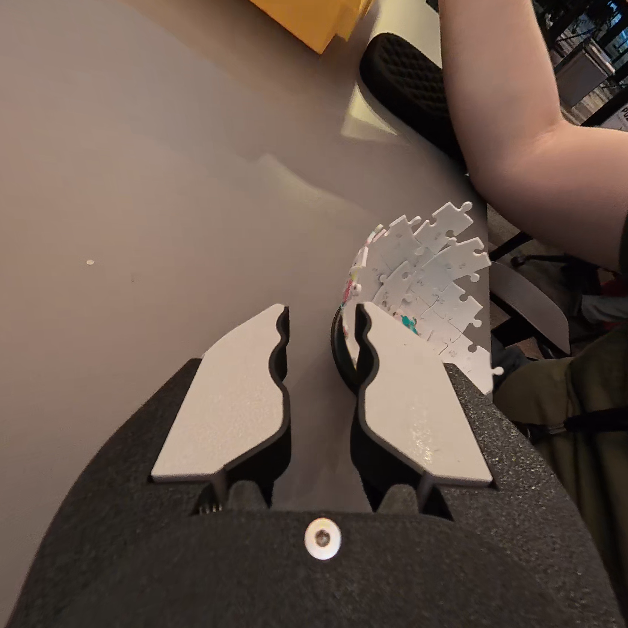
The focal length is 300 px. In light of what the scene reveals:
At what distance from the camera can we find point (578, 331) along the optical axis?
1666 mm

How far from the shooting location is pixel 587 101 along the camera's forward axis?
367.9cm

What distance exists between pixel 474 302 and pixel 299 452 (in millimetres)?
154

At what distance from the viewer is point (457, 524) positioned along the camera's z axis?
0.052 meters

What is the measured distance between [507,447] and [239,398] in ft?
0.215

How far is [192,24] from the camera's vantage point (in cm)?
26.1

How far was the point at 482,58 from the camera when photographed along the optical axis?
288mm

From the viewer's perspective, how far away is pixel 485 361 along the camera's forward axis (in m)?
0.200

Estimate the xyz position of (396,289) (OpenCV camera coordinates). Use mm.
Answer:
(55, -15, 200)

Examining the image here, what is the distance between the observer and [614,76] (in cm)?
397.9

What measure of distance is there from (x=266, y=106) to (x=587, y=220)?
32.0 cm

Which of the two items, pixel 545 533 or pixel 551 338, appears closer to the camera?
pixel 545 533

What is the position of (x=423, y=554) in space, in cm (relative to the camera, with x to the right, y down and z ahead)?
(1.7, 3.8, 4.5)

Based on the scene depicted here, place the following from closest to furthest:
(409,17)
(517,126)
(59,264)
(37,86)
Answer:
(59,264) < (37,86) < (517,126) < (409,17)

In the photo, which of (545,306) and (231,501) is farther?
(545,306)

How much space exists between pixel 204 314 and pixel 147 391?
4.9 centimetres

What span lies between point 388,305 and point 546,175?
242 millimetres

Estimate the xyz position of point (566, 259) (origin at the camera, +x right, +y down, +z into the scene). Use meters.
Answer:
(1.428, -0.297, 1.664)

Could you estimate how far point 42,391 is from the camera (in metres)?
0.133

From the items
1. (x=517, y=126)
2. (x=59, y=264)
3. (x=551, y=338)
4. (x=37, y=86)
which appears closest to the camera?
(x=59, y=264)

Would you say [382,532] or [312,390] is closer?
[382,532]

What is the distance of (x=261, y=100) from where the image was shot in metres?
0.262

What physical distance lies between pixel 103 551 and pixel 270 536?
0.093 ft
